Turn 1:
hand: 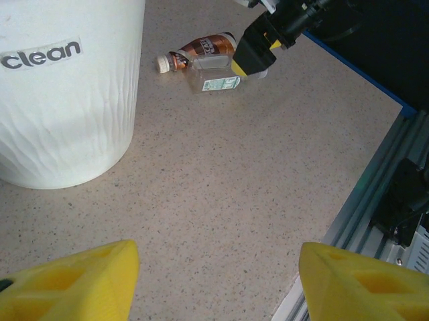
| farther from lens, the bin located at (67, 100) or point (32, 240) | point (32, 240) |
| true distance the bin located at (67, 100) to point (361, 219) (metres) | 0.473 |
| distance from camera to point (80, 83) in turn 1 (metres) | 0.218 |
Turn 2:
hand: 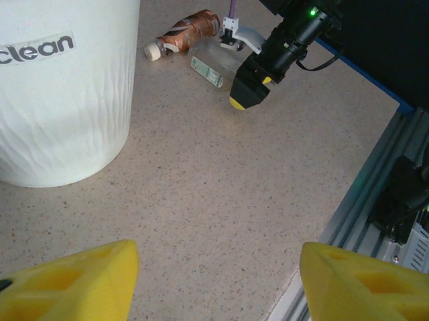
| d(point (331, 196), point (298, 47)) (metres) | 0.254 |
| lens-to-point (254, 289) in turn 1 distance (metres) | 0.350 |
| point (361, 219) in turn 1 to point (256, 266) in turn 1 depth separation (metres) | 0.085 |
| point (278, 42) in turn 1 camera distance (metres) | 0.384 |
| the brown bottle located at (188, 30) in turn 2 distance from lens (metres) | 0.510 |
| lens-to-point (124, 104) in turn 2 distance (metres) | 0.313 |
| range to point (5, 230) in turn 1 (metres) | 0.317 |
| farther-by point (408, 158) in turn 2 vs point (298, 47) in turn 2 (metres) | 0.164 |
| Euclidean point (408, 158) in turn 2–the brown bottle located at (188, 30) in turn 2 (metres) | 0.526 |
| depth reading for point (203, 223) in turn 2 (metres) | 0.376 |
